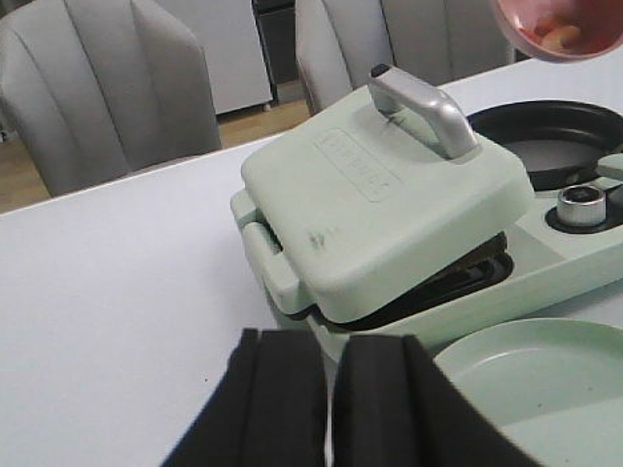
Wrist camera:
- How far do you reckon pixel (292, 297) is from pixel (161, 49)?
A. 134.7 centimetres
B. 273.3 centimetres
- A
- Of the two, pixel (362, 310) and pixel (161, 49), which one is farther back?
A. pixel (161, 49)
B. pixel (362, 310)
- A
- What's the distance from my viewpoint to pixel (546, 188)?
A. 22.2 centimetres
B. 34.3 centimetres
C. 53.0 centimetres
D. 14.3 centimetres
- C
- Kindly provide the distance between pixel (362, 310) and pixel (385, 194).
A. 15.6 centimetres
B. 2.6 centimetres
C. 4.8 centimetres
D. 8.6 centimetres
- D
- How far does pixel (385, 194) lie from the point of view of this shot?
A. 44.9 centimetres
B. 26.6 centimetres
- A
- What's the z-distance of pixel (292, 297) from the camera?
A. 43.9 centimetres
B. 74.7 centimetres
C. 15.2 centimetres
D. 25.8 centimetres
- A
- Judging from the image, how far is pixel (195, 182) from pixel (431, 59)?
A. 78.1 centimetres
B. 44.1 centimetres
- A
